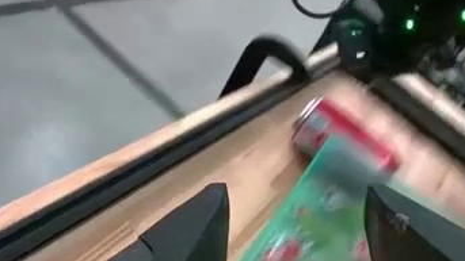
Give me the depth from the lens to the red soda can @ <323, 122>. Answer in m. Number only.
0.487
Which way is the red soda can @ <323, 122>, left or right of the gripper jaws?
right
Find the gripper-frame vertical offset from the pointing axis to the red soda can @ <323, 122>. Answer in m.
0.102 down
